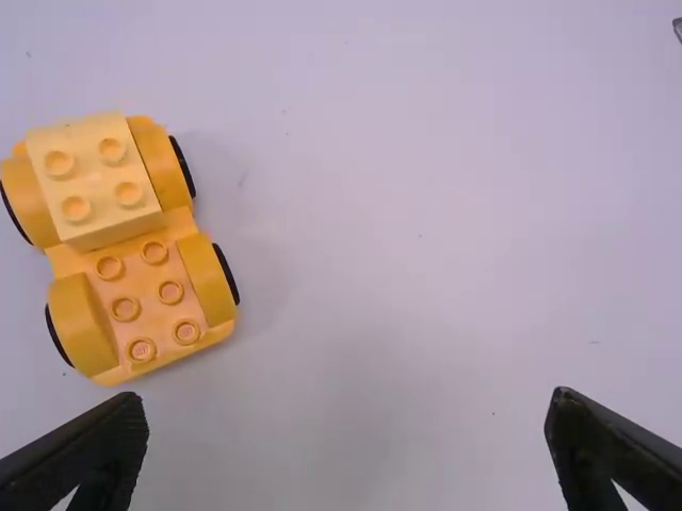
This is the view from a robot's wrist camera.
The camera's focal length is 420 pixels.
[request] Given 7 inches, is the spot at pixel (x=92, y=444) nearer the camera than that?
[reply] Yep
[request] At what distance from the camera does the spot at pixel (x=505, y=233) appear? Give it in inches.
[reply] Close to 8.9 inches.
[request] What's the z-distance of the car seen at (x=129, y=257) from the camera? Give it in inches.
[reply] The camera is 5.9 inches from the car seen at (x=129, y=257).
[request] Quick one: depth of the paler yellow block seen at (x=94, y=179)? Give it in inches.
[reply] Estimated at 5.3 inches.
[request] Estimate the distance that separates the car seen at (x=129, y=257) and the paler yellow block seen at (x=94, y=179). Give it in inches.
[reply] Roughly 1.2 inches.
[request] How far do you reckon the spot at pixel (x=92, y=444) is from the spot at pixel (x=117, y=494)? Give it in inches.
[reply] It's about 0.6 inches.
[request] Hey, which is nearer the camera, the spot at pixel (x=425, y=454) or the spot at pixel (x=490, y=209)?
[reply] The spot at pixel (x=425, y=454) is nearer the lens.
